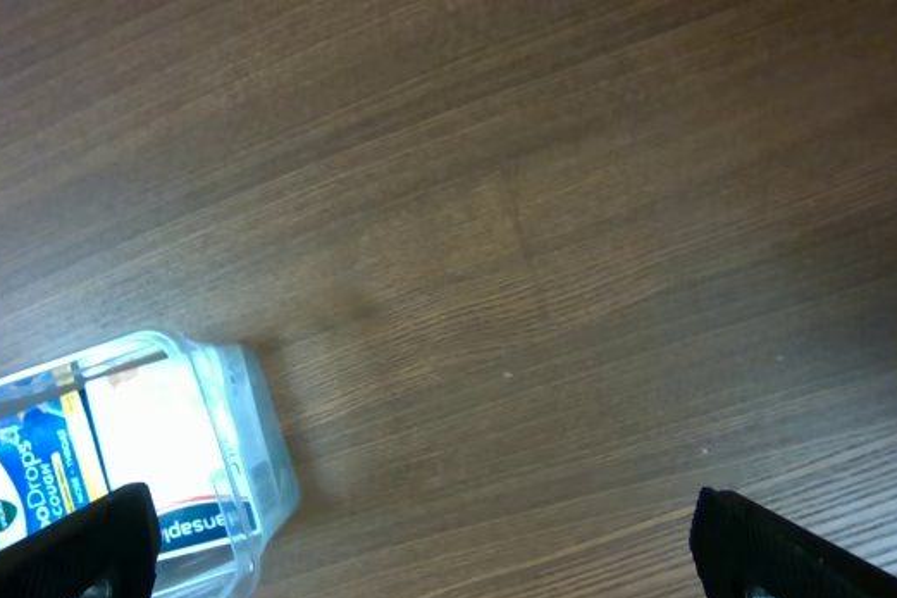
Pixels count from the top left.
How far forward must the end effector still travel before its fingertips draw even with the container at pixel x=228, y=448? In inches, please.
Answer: 6.8 inches.
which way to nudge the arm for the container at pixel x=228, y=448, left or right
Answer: Left.
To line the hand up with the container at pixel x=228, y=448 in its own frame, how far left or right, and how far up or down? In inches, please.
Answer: 4.6 inches left; 4.9 inches down.
